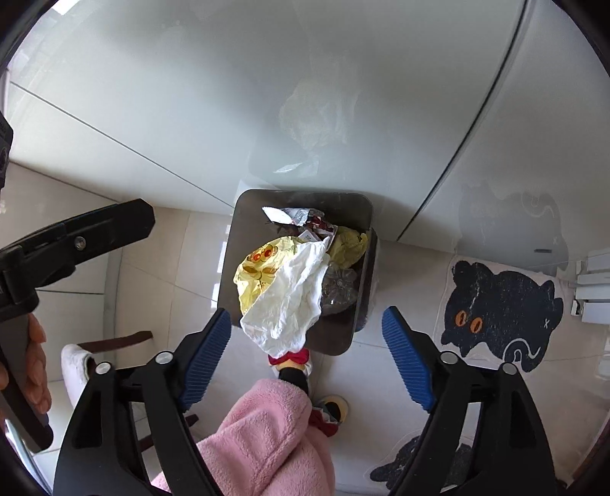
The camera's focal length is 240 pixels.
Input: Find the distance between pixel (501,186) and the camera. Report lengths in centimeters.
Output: That's 15.7 centimeters.
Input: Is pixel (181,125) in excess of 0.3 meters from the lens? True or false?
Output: false
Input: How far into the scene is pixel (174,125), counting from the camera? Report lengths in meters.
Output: It's 0.181 meters away.
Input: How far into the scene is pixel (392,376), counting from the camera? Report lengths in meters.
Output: Approximately 0.565 meters.
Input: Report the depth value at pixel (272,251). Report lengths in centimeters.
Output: Roughly 31.1 centimeters.
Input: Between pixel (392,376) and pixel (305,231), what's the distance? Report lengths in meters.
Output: Estimated: 0.519 meters.
